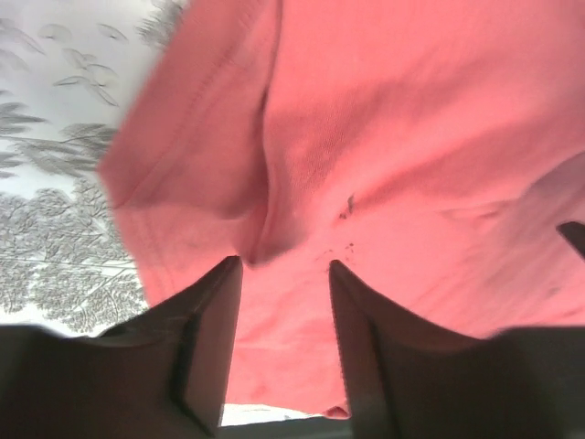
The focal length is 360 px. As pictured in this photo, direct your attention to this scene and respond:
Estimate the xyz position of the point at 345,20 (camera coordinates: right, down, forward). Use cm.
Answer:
(2.3, -7.7, 13.5)

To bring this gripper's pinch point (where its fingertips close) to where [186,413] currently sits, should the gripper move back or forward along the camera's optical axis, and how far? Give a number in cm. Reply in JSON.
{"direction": "back", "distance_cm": 7.2}

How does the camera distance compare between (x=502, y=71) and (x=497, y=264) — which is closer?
(x=502, y=71)

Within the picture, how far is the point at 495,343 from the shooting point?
0.039 m

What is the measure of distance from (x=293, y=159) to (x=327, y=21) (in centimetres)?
5.6

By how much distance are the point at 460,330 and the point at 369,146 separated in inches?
9.80

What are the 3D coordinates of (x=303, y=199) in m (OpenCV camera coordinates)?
(0.008, -0.011, 0.168)

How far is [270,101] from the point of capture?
15.0 cm

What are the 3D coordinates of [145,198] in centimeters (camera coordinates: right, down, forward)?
(-6.5, -1.1, 16.6)

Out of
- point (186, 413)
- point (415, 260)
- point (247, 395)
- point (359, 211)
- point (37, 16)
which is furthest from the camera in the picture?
point (247, 395)

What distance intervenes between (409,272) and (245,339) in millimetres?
126

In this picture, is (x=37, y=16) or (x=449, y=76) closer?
(x=37, y=16)

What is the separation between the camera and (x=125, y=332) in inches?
2.85

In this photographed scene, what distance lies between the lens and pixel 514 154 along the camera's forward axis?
0.183 m

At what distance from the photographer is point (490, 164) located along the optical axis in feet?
0.602

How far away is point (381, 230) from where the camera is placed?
216 mm

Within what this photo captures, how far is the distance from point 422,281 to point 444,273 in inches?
0.69

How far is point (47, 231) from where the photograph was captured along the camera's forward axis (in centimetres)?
16.5

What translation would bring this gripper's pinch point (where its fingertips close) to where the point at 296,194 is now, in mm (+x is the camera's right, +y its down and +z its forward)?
(7, -31, 17)

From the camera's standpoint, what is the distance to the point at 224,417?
33.0cm

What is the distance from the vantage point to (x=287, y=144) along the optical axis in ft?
0.525

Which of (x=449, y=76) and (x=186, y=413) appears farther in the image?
(x=449, y=76)

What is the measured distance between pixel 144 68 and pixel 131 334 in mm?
102

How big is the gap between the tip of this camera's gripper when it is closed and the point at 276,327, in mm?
121

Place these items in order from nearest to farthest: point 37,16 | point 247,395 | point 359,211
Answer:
point 37,16, point 359,211, point 247,395

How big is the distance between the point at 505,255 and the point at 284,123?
0.214m

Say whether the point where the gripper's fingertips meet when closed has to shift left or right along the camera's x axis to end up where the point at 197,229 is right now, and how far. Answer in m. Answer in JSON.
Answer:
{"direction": "left", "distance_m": 0.044}
